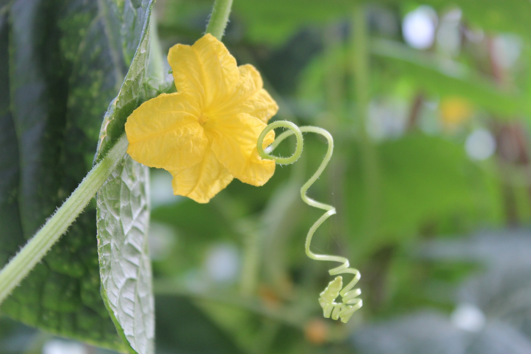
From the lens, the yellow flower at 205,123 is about 22.5 centimetres away.
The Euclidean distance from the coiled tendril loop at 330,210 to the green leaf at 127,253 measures 6.0 centimetres.
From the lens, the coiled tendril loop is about 23.5 centimetres away.
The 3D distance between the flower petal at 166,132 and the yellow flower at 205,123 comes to 1.4 centimetres.
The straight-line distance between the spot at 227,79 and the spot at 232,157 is 2.2 centimetres.
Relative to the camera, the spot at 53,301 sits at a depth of 26.2 centimetres.
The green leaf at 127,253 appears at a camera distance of 22.9 centimetres.
